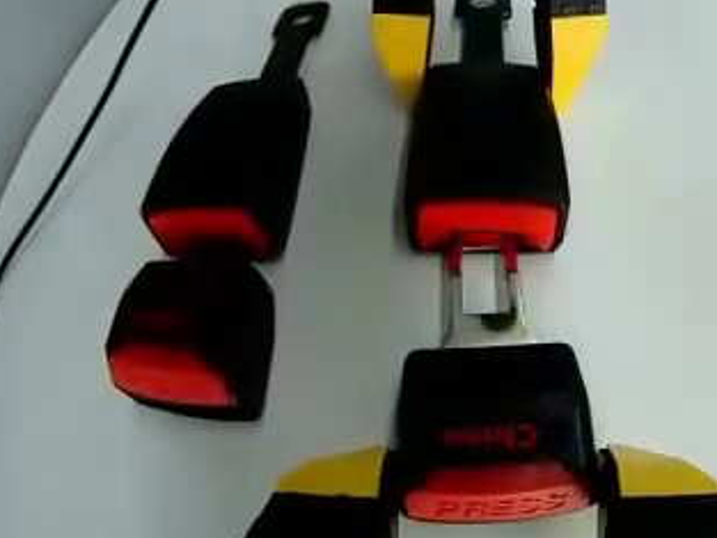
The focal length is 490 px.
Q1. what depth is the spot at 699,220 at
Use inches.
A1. 5.6in.

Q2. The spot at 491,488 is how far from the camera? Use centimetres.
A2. 9.7cm.

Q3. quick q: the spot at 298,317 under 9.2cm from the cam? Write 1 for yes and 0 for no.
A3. 0

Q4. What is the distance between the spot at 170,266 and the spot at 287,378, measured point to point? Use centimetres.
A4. 5.0cm.

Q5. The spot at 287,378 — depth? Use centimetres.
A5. 14.9cm.

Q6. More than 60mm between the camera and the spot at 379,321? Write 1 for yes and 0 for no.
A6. 1

